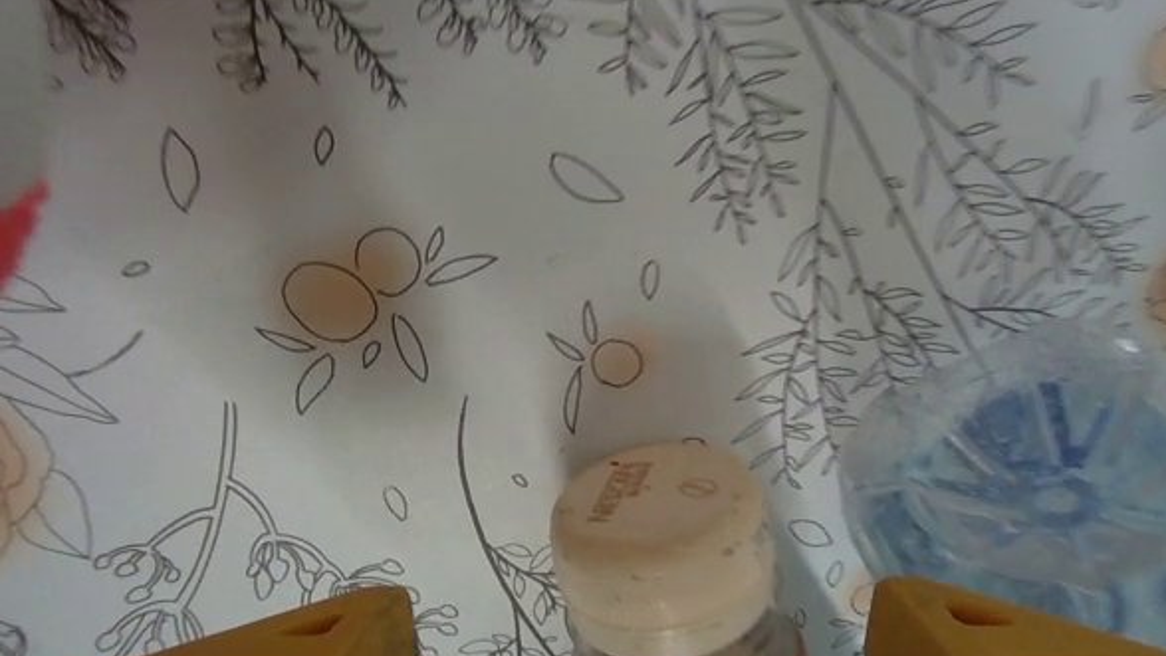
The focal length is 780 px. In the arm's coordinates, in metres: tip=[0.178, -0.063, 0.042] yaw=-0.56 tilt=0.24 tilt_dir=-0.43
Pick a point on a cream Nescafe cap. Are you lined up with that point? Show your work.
Cream Nescafe cap: at (659, 532)
Going straight down, the gripper lands at: (621, 560)
Gap right in the picture ≈ 0.006 m
Gap up in the picture ≈ 0.002 m
Picture right, in the arm's axes = (cos(yaw), sin(yaw)) = (cos(-0.56), sin(-0.56)) = (0.847, -0.531)
Picture up, in the arm's axes = (-sin(yaw), cos(yaw)) = (0.531, 0.847)
Move = gap right × picture right + gap up × picture up = 0.006 × (0.847, -0.531) + 0.002 × (0.531, 0.847) = (0.006, -0.001) m
Goal = tip + move = (0.178, -0.063) + (0.006, -0.001) = (0.184, -0.064) m
Distance to move = √(0.006² + (-0.001)²) = 0.006 m
Lined up (within 0.02 m)? 0.006 < 0.02, so yes
